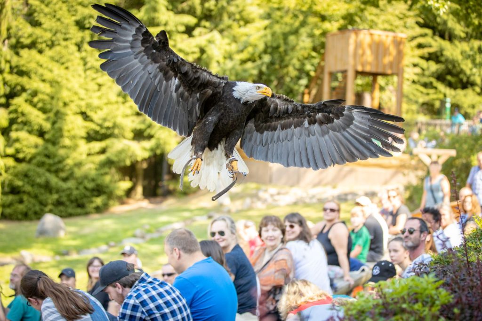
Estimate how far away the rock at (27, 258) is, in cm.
978.9
